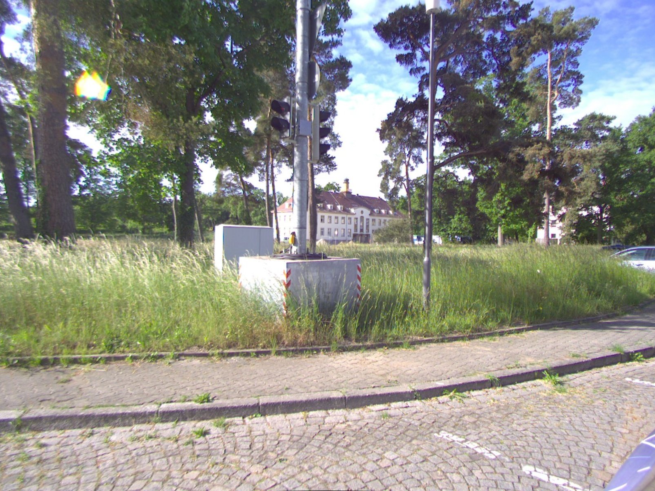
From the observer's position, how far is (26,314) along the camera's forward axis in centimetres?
525

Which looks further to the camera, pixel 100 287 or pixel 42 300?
pixel 100 287

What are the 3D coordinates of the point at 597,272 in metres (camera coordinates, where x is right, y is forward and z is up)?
(6.22, 9.39, -0.60)

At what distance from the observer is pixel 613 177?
65.4 meters

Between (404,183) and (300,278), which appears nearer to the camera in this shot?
(300,278)

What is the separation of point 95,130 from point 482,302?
7787mm

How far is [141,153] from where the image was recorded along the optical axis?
17.1 m

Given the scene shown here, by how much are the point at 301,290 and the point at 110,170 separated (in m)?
13.9

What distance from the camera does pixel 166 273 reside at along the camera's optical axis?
6737 millimetres

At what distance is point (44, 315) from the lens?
5199 mm

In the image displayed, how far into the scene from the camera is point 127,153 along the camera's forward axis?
608 inches

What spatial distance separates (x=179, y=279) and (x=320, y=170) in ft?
177

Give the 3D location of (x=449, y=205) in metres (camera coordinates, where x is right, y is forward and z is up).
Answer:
(6.19, 20.51, 1.95)

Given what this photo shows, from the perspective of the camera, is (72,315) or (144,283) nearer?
(72,315)

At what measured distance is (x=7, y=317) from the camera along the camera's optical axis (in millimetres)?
5044

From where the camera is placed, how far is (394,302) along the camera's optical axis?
22.1 ft

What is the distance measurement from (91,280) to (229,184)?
180ft

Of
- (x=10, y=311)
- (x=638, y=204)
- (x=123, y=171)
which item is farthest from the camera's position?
(x=638, y=204)

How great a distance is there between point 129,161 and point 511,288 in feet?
44.0

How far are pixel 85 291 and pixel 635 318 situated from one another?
31.7 feet

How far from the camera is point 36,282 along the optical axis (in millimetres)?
5716

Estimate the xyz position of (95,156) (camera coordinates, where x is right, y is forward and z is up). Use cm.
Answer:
(-850, 1491, 313)

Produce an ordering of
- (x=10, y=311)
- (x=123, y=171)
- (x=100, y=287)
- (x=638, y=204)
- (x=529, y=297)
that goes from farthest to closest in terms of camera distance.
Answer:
(x=638, y=204)
(x=123, y=171)
(x=529, y=297)
(x=100, y=287)
(x=10, y=311)
